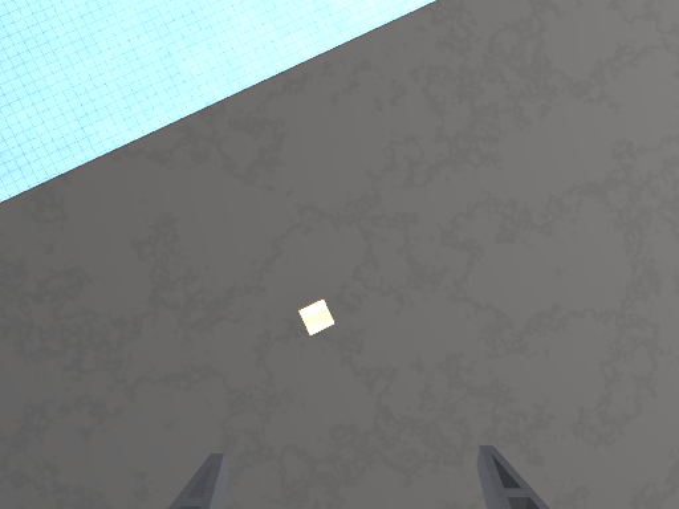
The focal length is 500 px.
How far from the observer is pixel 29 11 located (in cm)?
113.5

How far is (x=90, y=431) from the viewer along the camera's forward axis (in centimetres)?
39.6

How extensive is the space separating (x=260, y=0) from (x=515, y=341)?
1.080 metres

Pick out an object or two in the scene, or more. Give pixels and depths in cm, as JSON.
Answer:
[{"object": "cube", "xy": [316, 316], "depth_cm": 39.9}]

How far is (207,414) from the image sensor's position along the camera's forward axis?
0.408m

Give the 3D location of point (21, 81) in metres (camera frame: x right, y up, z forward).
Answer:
(-0.716, 0.390, 1.129)

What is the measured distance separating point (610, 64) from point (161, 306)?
45.4cm

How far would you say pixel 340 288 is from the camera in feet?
1.392

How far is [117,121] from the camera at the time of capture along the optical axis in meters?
1.153

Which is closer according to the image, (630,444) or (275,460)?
(275,460)

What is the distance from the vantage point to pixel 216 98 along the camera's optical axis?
118.3cm

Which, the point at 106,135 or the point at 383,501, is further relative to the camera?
the point at 106,135

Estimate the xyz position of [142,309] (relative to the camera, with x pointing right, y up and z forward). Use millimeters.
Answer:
(-159, -44, 403)

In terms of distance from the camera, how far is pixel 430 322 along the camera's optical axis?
0.434 metres

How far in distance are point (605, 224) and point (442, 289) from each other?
165 millimetres

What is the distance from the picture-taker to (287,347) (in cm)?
41.7

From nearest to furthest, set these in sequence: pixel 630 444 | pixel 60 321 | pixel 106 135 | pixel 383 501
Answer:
pixel 60 321 < pixel 383 501 < pixel 630 444 < pixel 106 135

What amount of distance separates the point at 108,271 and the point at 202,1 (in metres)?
1.004
